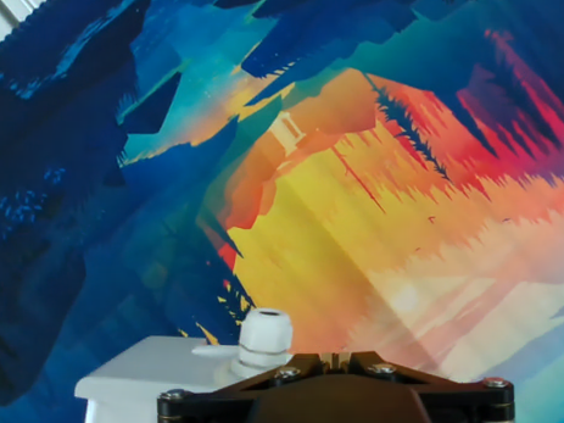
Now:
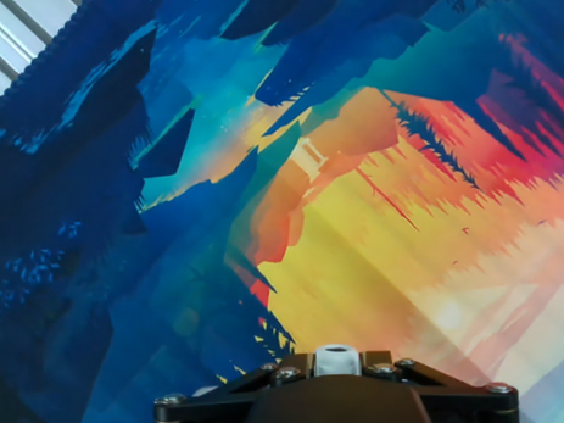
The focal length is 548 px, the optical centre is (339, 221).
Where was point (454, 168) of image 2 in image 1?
[427, 158]
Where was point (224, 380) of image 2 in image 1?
[185, 335]
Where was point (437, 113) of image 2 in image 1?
[417, 102]
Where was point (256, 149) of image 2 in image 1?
[237, 118]
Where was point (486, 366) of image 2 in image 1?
[435, 351]
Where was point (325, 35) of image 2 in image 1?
[315, 13]
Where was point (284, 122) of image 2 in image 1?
[267, 94]
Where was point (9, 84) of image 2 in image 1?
[9, 31]
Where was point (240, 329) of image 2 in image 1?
[205, 288]
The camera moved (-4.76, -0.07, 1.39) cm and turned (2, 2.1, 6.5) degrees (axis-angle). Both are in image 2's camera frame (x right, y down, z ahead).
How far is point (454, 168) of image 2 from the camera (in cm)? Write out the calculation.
Same point in image 1: (427, 158)
Lens distortion: small
With the camera's turn undone = (427, 158) rotated by (-2, -2.1, -6.5) degrees = (400, 169)
Disparity in x = 400 - 454 = -54 px
Pixels from centre = 400 - 339 = 61 px
Depth = (focal length * move right - pixels from centre * move ahead) / disparity = (548 * (-4.76) - 61 * 1.39) / (-54) = (-2608.48 - 84.79) / (-54) = -2693.27 / (-54) = 49.9 cm
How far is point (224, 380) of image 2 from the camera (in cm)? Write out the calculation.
Same point in image 1: (185, 335)
Lens distortion: small
With the camera's turn undone = (185, 335) rotated by (-2, -2.1, -6.5) degrees = (177, 375)
Disparity in x = 177 - 224 = -47 px
Pixels from centre = 177 - 339 = -162 px
Depth = (focal length * move right - pixels from centre * move ahead) / disparity = (548 * (-4.76) - (-162) * 1.39) / (-47) = (-2608.48 - (-225.18)) / (-47) = -2383.3 / (-47) = 50.7 cm
